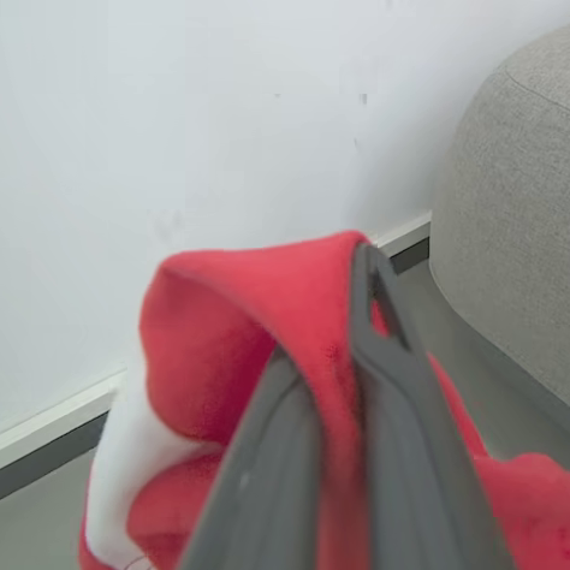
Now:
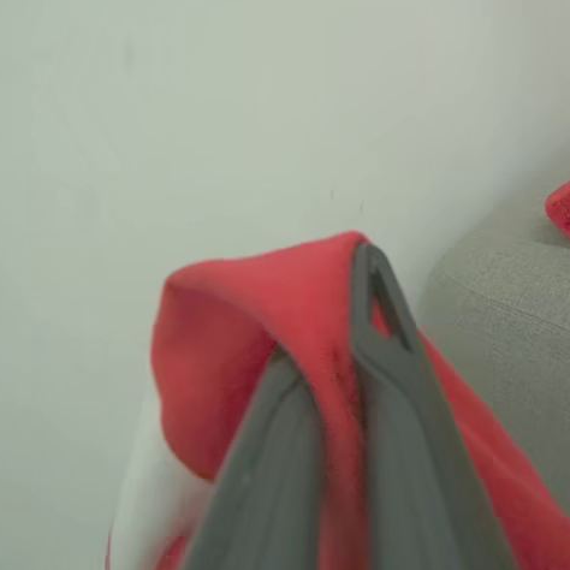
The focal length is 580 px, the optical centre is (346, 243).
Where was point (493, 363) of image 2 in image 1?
[568, 204]
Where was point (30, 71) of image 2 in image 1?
out of view
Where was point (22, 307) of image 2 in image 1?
out of view
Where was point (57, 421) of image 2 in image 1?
out of view
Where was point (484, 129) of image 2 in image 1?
out of view
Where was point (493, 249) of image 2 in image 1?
out of view
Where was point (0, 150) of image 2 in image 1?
out of view
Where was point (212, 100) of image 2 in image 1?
out of view
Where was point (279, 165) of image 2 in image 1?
out of view
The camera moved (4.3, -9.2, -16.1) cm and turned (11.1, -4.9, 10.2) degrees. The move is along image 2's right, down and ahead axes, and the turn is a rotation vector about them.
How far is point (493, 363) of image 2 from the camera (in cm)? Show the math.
Match in image 1: (568, 204)
Lens distortion: small
Without the rotation = (568, 204) rotated by (-11.1, 4.9, -10.2) degrees = (626, 272)
Parallax in x = 626 − 493 = 133 px
Pixels from centre = 626 − 346 = 280 px
Depth = (focal length × move right − pixels from centre × move ahead) ÷ parallax = (580 × 4.3 − 280 × (-16.1)) ÷ 133 = (2494 − (-4508)) ÷ 133 = 7002 ÷ 133 = 52.6 cm
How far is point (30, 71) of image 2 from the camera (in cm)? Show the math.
Match in image 1: out of view, so can't triangulate
Depth ≈ 44.2 cm
